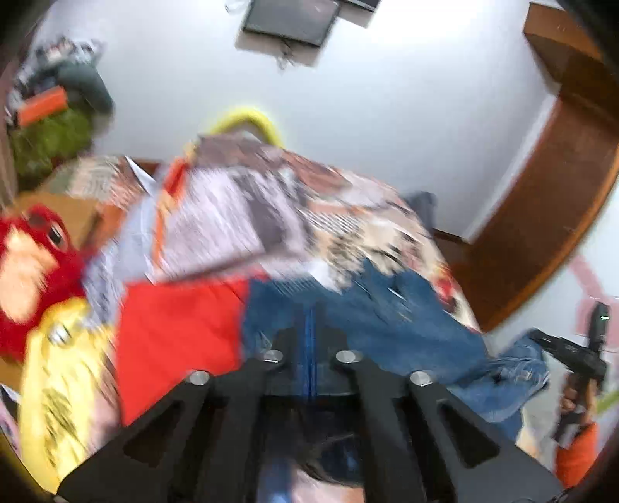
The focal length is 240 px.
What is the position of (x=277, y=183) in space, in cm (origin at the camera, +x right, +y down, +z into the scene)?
(-7.0, -14.9, 51.4)

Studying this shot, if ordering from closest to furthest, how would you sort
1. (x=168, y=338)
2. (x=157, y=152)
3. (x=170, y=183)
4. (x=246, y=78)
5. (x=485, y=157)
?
(x=168, y=338)
(x=170, y=183)
(x=246, y=78)
(x=157, y=152)
(x=485, y=157)

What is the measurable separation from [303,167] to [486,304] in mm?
1905

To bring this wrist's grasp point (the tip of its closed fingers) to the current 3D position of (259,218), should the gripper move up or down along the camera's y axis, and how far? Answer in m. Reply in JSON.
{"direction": "up", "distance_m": 0.096}

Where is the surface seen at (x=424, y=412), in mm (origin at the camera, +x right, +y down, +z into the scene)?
(35, 49, 53)

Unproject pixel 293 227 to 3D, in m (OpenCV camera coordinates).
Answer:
(-0.033, -0.047, 0.491)

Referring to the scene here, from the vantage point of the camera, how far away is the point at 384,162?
142.4cm

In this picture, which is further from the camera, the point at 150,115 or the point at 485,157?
the point at 485,157

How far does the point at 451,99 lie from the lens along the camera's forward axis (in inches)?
43.16

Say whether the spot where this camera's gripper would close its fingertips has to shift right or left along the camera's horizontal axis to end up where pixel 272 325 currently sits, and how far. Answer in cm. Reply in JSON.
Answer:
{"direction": "left", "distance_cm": 4.3}

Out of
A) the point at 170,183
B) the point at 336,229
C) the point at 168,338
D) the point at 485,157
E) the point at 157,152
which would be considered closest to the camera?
the point at 168,338

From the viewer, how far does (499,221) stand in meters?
1.645

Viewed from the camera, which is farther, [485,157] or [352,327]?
[485,157]

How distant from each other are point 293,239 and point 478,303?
1.798 metres

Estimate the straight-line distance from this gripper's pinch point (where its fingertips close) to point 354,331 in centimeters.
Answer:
22.2

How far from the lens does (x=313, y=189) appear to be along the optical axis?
23.69 inches

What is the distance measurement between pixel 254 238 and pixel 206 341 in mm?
209

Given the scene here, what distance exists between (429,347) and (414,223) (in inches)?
17.72

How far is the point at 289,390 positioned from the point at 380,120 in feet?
4.800

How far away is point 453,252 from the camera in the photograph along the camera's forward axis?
6.283 feet

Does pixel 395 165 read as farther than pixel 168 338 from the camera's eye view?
Yes

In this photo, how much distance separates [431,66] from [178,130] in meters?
1.519

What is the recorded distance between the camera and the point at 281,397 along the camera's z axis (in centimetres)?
6.9

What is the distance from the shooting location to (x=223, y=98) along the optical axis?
99.8 centimetres

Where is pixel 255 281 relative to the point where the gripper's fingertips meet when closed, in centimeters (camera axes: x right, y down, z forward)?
(-6.5, 0.4, 15.5)

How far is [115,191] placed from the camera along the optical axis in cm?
55.4

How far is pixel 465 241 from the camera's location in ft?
6.689
